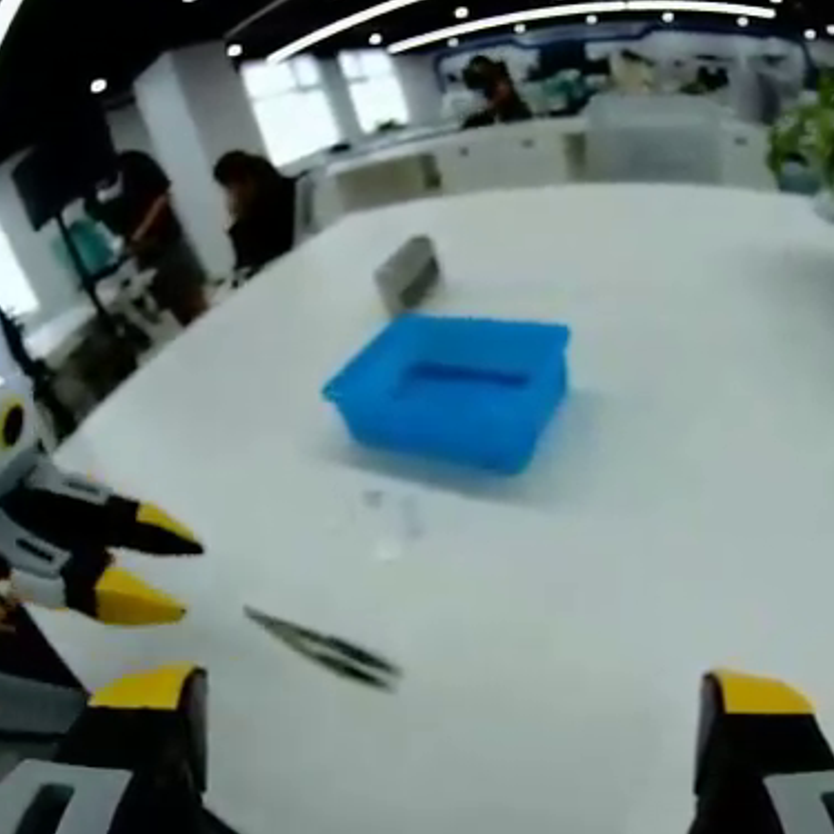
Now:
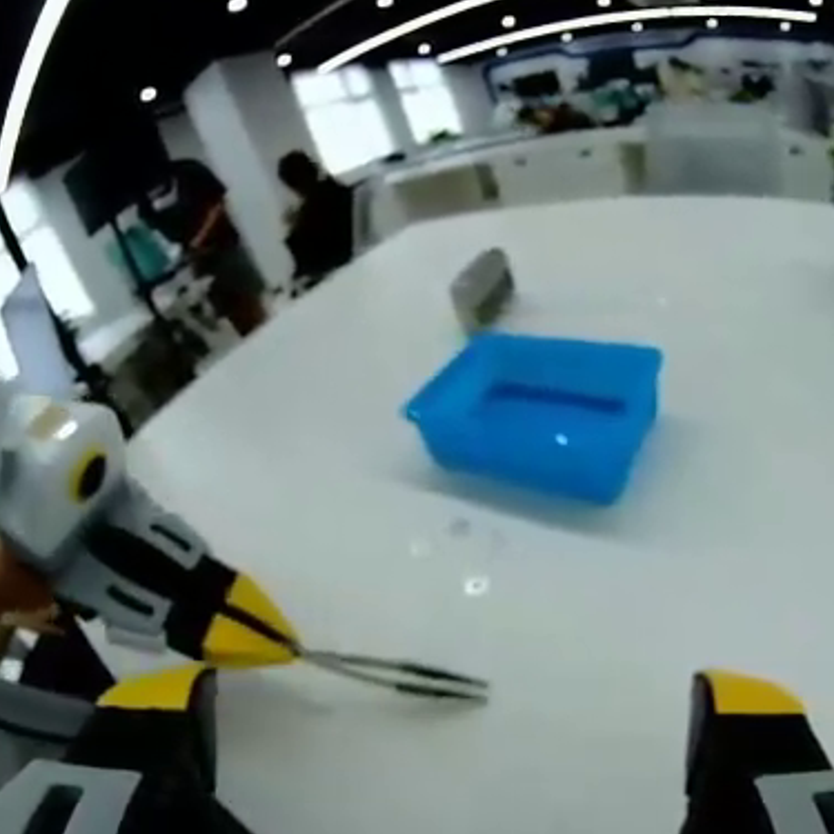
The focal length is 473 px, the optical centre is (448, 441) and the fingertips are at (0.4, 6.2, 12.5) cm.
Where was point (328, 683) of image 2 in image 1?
[249, 651]
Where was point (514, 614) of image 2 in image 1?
[426, 581]
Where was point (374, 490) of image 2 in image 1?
[295, 467]
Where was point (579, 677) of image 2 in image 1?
[488, 640]
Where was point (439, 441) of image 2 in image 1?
[358, 419]
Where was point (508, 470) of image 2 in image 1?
[423, 444]
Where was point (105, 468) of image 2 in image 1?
[24, 419]
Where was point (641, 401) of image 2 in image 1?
[550, 375]
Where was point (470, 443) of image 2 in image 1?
[388, 420]
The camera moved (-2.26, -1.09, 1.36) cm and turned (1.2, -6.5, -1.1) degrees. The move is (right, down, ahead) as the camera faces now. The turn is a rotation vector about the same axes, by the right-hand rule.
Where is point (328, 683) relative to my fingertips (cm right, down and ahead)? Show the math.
In image 1: (249, 651)
Lens distortion: significant, but it mostly cancels in the depth
Without the rotation = (249, 651) rotated by (-1.2, 6.5, 1.1) degrees = (304, 651)
Shift in y = 651 - 683 = -32 px
Pixels from centre = 651 - 441 = 210 px
Depth = (focal length × move down - pixels from centre × move ahead) / shift = (473 × (-1.09) - 210 × 1.36) / (-32) = (-515.57 - 285.6) / (-32) = -801.17 / (-32) = 25.0 cm
Right of the camera ≈ -7.2 cm
Down from the camera ≈ 14.4 cm
From the fingertips = (right, down, depth) - fingertips = (-7.2, 14.4, 25.0) - (0.4, 6.2, 12.5) = (-7.6, 8.2, 12.5) cm
Between the fingers? no
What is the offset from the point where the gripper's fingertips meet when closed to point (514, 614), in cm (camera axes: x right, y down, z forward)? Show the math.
In image 1: (426, 581)
Lens distortion: too large to triangulate
Estimated depth ≈ 25.8 cm
Right of the camera ≈ 3.8 cm
Down from the camera ≈ 10.0 cm
From the fingertips = (right, down, depth) - fingertips = (3.8, 10.0, 25.8) - (0.4, 6.2, 12.5) = (3.4, 3.8, 13.3) cm
Between the fingers? no
